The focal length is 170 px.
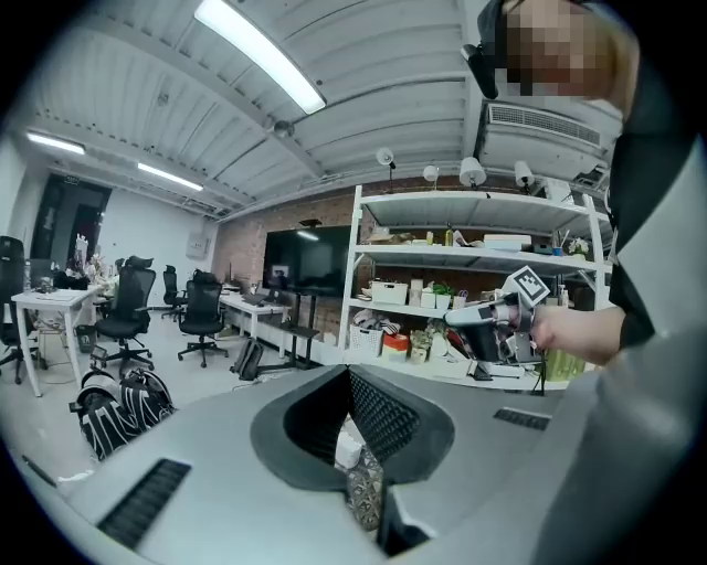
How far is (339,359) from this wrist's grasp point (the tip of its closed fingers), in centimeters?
127.6

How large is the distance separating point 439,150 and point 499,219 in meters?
1.207

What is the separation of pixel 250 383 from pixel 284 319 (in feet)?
3.087

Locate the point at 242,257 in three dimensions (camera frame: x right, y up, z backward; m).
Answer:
(-2.250, 0.539, -3.122)

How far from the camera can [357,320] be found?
4.551 ft

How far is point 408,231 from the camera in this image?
1.745m

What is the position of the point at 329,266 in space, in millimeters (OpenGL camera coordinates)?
(-196, 164, -1606)

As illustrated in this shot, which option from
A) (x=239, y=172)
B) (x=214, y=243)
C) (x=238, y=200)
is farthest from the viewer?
(x=214, y=243)

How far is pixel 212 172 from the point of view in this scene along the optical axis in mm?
2172

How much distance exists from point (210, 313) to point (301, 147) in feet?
8.603

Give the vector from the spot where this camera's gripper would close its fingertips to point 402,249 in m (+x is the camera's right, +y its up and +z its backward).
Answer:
(0.365, 0.290, -1.023)

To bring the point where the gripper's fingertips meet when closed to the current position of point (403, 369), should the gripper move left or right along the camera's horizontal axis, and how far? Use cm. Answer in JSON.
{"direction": "right", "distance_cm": 36.5}

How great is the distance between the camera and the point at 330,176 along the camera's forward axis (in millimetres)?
2142

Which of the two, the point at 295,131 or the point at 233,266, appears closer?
the point at 295,131

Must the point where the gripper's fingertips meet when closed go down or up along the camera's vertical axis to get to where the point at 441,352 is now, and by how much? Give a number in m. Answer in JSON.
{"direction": "down", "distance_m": 0.376}

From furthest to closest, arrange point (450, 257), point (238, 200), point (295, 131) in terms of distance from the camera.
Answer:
point (238, 200) → point (295, 131) → point (450, 257)

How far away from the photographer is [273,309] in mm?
1998

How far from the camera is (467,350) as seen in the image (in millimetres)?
249

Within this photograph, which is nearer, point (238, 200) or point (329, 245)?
point (329, 245)

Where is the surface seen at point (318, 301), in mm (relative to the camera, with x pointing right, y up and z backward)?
(-419, -250, -2204)

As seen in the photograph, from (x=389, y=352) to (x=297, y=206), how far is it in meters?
2.554

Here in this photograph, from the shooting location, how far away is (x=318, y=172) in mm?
2231

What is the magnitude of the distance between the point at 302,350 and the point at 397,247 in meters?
1.938

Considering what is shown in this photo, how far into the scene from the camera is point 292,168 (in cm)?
229.1

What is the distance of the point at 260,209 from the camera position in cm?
298.3

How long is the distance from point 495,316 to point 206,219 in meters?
5.617
